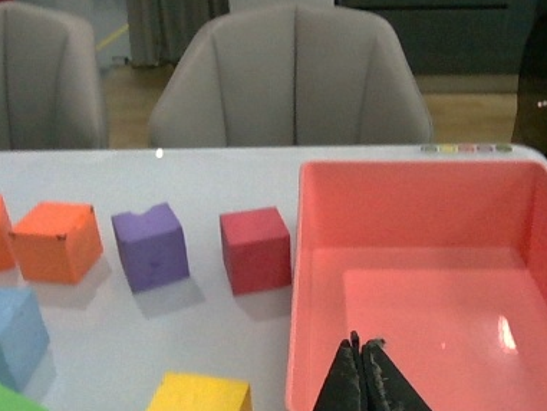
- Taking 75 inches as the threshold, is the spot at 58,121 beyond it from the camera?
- no
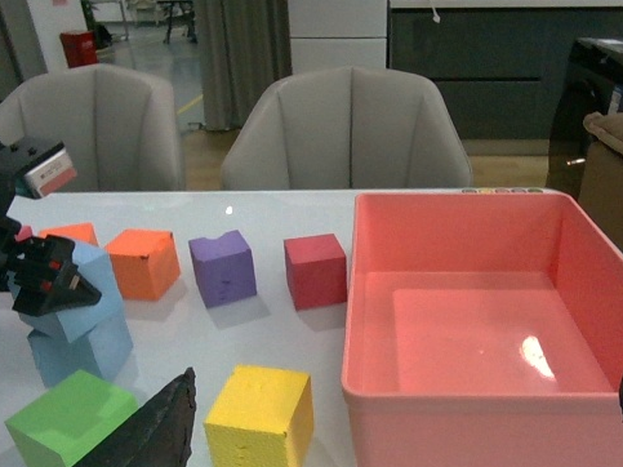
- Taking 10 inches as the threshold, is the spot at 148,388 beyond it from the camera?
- yes
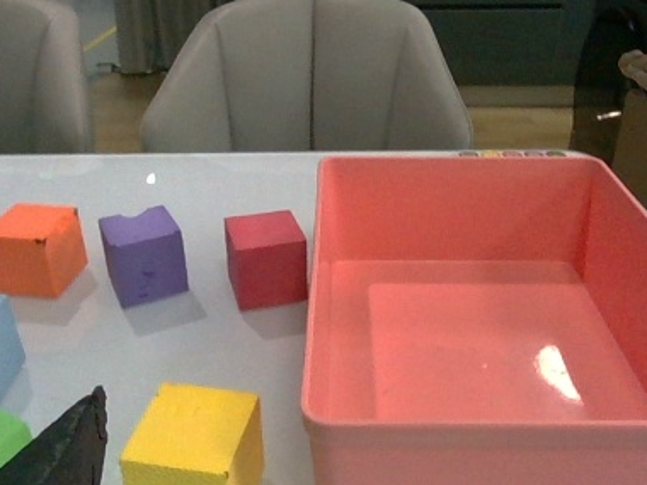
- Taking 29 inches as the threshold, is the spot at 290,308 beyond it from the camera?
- no
